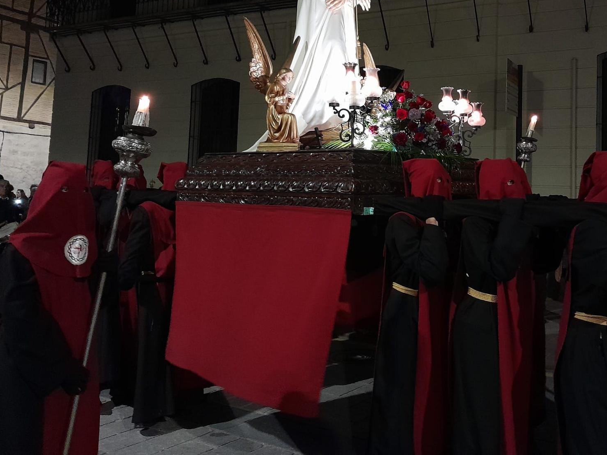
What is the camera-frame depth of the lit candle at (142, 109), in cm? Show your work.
Edges: (143, 95), (140, 126)
True size parallel to the image plane: about 15.1 cm
Size in the image = sqrt((143 - 140)^2 + (126 - 95)^2) = 31 px
Focal length: about 640 px
Depth = focal length * true size / size in the image = 640 * 15.1 / 31 = 311.7 cm
